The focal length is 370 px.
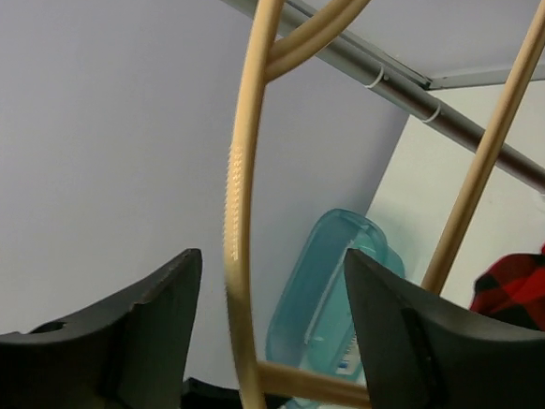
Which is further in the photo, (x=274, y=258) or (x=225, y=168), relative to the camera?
(x=274, y=258)

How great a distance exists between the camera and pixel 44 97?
57.8 cm

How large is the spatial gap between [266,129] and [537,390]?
68.8 centimetres

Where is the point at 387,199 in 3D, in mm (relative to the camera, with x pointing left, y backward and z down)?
(-233, -744, -9)

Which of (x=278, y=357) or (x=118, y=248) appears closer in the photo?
(x=118, y=248)

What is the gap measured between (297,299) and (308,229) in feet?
0.512

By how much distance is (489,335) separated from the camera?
0.195 feet

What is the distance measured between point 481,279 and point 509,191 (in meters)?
0.217

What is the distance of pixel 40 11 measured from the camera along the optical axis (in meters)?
0.550

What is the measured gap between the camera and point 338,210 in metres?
0.740

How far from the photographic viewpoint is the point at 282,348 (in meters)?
0.801

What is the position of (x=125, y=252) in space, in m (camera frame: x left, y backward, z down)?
(0.272, -0.681, 0.089)

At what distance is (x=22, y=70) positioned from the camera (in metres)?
0.560

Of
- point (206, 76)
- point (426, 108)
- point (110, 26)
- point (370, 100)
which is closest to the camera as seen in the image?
point (426, 108)

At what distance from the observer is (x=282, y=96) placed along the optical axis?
27.71 inches

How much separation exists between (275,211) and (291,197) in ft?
0.141

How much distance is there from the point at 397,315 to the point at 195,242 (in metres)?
0.662

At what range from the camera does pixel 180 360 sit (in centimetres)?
11.6

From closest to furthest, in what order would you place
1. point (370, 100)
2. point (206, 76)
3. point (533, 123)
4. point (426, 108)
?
point (426, 108) < point (533, 123) < point (206, 76) < point (370, 100)

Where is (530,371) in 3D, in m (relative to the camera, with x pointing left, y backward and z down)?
(-0.033, -0.046, 0.021)

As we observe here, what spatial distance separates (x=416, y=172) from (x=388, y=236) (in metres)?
0.132

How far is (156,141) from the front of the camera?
65.1cm

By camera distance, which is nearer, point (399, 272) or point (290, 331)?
point (399, 272)
